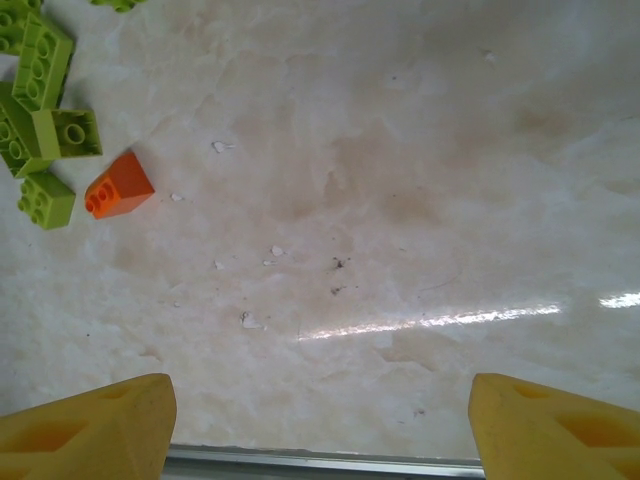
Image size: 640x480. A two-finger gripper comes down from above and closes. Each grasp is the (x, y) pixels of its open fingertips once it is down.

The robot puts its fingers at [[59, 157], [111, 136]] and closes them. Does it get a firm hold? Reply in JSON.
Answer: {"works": true}

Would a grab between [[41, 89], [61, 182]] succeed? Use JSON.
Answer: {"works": false, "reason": "misses"}

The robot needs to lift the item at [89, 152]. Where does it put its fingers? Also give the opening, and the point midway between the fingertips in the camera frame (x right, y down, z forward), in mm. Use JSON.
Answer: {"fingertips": [[68, 84], [88, 181]], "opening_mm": 66, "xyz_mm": [-172, -78, 277]}

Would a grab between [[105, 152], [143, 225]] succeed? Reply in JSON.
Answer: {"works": true}

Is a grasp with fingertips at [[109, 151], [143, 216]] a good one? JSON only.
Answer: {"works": true}

